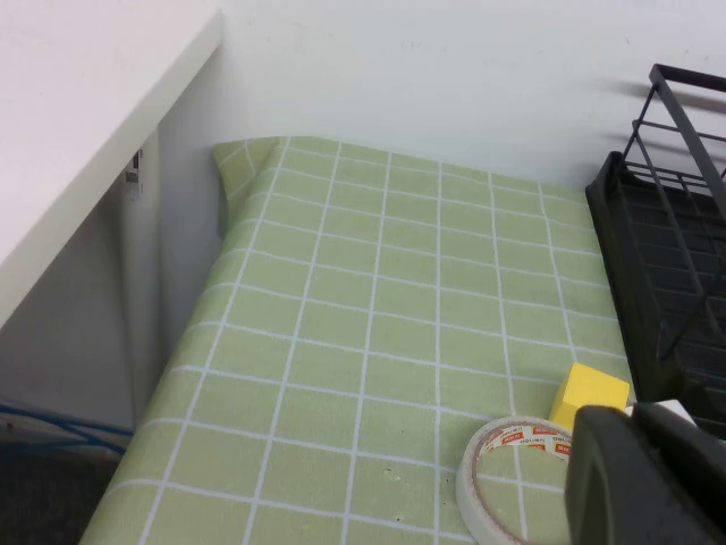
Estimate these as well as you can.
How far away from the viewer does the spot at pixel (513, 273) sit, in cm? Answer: 56.2 cm.
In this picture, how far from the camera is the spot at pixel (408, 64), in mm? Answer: 663 mm.
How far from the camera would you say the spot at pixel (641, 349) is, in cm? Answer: 49.1 cm.
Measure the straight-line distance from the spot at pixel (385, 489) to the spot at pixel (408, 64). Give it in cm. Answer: 43.0 cm.
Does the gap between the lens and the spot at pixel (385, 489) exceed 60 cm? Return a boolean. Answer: False
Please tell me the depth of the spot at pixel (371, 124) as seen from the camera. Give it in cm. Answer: 70.3 cm.
